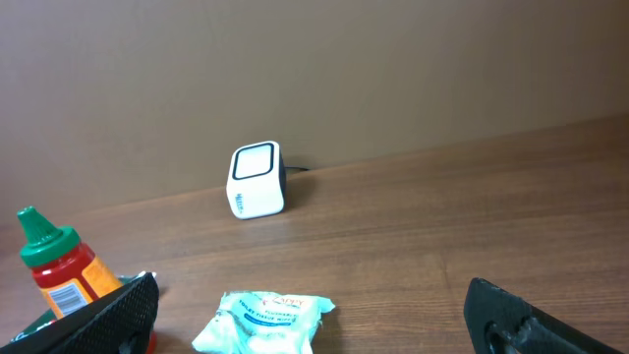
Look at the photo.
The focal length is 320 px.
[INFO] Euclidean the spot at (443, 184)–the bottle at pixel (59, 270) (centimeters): 46.8
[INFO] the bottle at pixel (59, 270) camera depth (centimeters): 26.0
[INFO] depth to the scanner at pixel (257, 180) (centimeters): 50.9
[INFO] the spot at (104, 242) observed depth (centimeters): 57.7
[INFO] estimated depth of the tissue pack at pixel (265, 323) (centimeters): 29.1
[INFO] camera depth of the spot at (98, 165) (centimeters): 69.2
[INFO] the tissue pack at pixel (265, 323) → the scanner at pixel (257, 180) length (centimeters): 25.6
